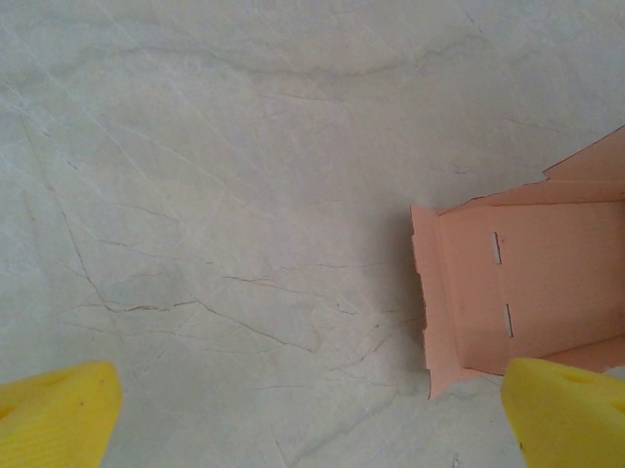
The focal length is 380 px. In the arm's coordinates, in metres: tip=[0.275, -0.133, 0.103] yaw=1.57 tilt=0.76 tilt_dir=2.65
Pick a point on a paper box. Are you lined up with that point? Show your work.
Paper box: pixel (521, 263)
Where the gripper would land if lowered straight down: (229, 350)
Gap right in the picture ≈ 0.186 m
Gap up in the picture ≈ 0.045 m
Picture right, in the arm's axes = (cos(yaw), sin(yaw)) = (cos(1.57), sin(1.57)) = (0.001, 1.000)
Picture up, in the arm's axes = (-sin(yaw), cos(yaw)) = (-1.000, 0.001)
Move = gap right · picture right + gap up · picture up = 0.186 · (0.001, 1.000) + 0.045 · (-1.000, 0.001) = (-0.045, 0.186) m
Target = tip + move = (0.275, -0.133) + (-0.045, 0.186) = (0.230, 0.053) m
Distance to move = √((-0.045)² + 0.186²) = 0.191 m
Lined up (within 0.02 m)? 0.191 ≥ 0.02, so no
